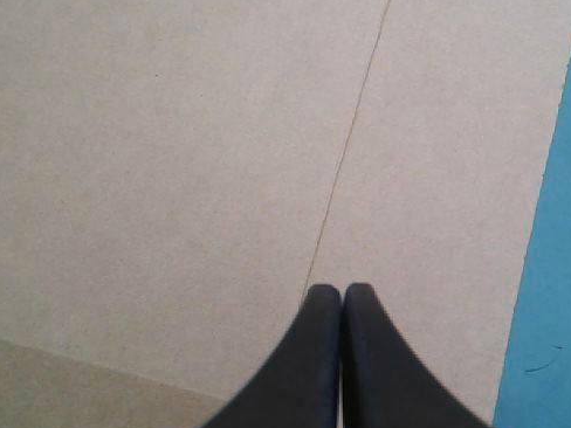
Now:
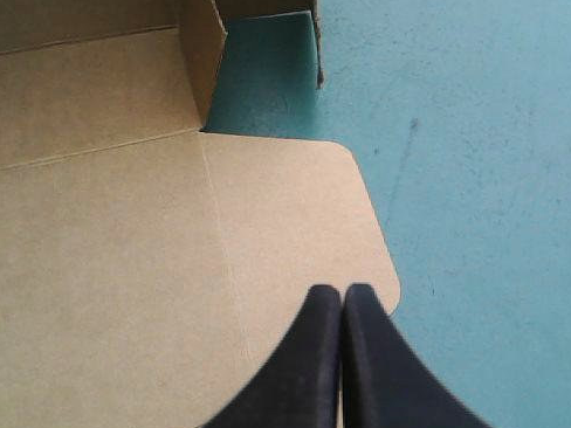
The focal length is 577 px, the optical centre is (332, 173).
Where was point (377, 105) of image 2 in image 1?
out of view
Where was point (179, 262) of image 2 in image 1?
[179, 101]
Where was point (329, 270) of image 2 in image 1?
[361, 113]
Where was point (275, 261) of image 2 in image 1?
[295, 101]
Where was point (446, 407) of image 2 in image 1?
on the gripper
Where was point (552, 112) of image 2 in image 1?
out of view
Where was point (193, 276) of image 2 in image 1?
[197, 118]
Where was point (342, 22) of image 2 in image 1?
out of view
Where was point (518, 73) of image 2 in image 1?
out of view
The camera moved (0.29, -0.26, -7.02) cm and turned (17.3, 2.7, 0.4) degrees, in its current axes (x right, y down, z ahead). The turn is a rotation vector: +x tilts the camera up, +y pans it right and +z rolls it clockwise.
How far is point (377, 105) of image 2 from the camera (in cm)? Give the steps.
Same point in image 1: out of view, so can't triangulate
Estimated depth ≈ 42.4 cm
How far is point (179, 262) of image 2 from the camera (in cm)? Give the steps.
Same point in image 1: (179, 101)
Lens distortion: small
Corrected for the turn = (179, 101) rotated by (-17.3, -2.7, -0.4) degrees = (148, 278)
Disparity in x = 148 − 179 = -31 px
Pixels from centre = 148 − 332 = -184 px
Depth = (focal length × move right − pixels from centre × move ahead) / disparity = (577 × 0.29 − (-184) × (-7.02)) / (-31) = (167.33 − 1291.68) / (-31) = -1124.35 / (-31) = 36.3 cm
